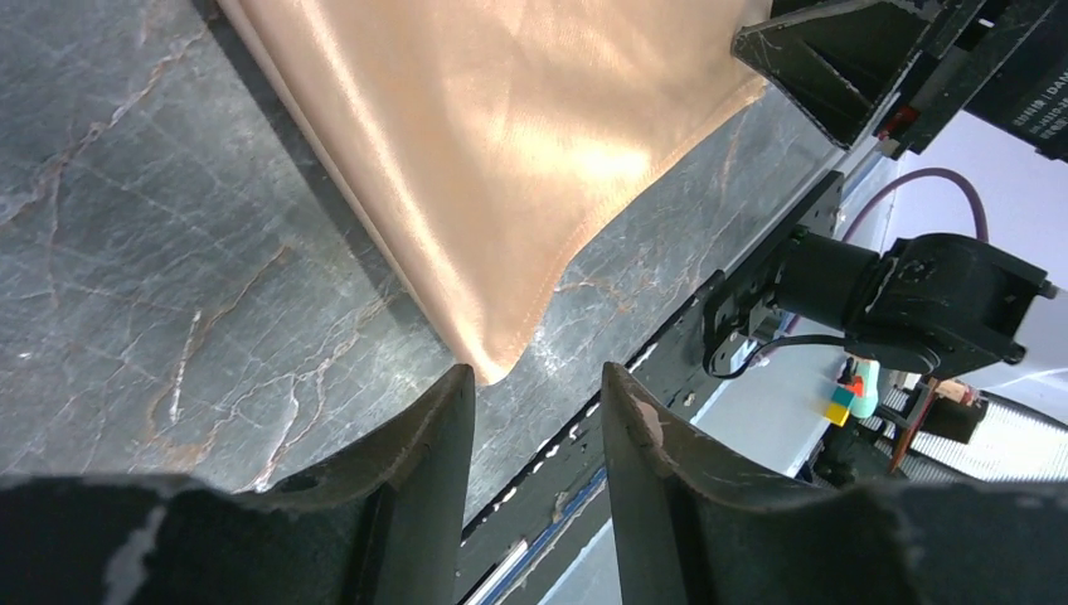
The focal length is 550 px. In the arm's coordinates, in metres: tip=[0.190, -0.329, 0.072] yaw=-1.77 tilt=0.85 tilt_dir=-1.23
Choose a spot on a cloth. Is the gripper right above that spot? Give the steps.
Cloth: pixel (495, 114)
Spot straight below the gripper: (409, 298)
Gap right in the picture ≈ 0.039 m
Gap up in the picture ≈ 0.057 m
Picture right, in the arm's axes = (cos(yaw), sin(yaw)) = (cos(-1.77), sin(-1.77)) = (-0.198, -0.980)
Picture up, in the arm's axes = (-sin(yaw), cos(yaw)) = (0.980, -0.198)
Move = gap right · picture right + gap up · picture up = 0.039 · (-0.198, -0.980) + 0.057 · (0.980, -0.198) = (0.048, -0.050) m
New position = tip + move = (0.190, -0.329) + (0.048, -0.050) = (0.238, -0.379) m
Distance to move = √(0.048² + (-0.050)²) = 0.069 m
Lined up (within 0.02 m)? 0.069 ≥ 0.02, so no
